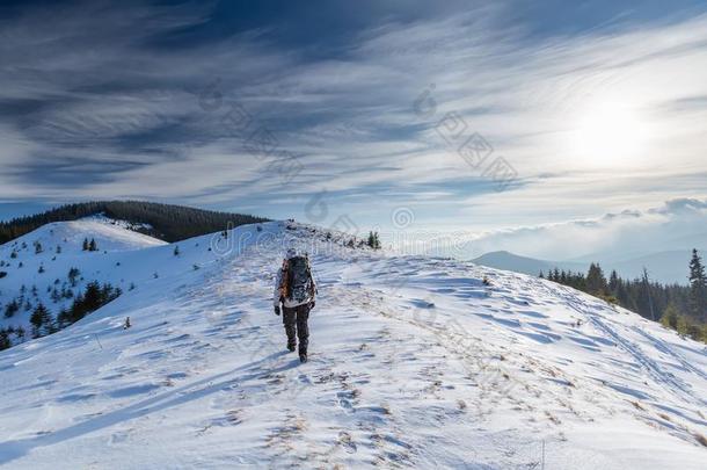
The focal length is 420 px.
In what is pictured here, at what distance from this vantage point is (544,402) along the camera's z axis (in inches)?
278

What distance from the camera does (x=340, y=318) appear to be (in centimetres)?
1253

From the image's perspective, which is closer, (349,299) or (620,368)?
(620,368)

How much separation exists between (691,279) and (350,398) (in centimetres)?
8587

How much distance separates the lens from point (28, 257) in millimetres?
64500

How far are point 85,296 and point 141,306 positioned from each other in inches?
1009

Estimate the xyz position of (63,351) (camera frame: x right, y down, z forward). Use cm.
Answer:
(-843, 337, 1230)

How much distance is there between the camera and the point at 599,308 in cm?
1973

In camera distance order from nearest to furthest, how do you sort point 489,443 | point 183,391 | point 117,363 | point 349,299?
point 489,443, point 183,391, point 117,363, point 349,299

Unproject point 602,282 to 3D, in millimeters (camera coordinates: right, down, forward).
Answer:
(40910, 7820, 69688)

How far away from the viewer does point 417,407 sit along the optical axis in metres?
6.22

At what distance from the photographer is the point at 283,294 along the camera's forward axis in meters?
9.24

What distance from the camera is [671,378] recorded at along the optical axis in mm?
12234

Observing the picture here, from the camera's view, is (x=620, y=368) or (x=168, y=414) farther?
(x=620, y=368)

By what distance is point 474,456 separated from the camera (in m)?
4.89

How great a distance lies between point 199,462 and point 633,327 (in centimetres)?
1853

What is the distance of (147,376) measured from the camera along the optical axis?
8352mm

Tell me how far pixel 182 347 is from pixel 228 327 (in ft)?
6.02

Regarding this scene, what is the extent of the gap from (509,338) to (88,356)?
11.5m

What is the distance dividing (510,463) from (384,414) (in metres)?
1.79

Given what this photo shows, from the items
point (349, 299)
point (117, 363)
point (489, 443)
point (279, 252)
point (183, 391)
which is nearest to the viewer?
point (489, 443)

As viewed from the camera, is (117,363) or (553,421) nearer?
(553,421)

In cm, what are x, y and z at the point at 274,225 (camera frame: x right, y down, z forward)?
(-850, -99, 4534)
